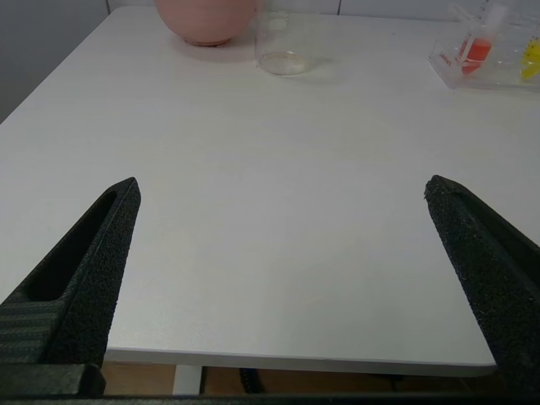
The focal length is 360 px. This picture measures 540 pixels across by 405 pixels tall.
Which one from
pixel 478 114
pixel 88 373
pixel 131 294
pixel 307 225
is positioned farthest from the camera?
pixel 478 114

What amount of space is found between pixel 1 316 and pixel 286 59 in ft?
1.530

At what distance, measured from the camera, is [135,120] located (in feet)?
1.214

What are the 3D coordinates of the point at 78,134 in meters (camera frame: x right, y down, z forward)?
(-0.189, -0.068, 0.350)

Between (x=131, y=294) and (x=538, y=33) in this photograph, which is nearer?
(x=131, y=294)

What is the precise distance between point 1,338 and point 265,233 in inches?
8.53

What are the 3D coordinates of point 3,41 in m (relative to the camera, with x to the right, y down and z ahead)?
(-0.510, -0.307, 0.665)

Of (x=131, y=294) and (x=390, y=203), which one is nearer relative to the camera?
(x=131, y=294)

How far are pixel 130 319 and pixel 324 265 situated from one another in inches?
5.23

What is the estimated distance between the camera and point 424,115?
40.4 centimetres

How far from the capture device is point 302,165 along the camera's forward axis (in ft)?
1.096

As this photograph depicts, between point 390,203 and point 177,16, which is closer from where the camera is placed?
point 390,203

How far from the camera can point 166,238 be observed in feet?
0.876

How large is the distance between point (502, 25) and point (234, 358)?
478 mm

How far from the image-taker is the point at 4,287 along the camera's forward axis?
232 millimetres

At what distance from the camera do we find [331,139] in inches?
14.35

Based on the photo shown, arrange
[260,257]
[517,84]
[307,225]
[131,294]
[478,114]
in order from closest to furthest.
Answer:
[131,294], [260,257], [307,225], [478,114], [517,84]

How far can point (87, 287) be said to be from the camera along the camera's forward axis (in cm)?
8.0

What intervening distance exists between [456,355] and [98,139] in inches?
13.45

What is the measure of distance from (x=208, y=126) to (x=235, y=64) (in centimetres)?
14.3

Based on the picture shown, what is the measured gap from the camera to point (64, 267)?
0.270 ft

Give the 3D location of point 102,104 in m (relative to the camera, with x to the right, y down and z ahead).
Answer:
(-0.184, -0.108, 0.389)

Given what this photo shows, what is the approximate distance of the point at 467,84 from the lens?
455mm
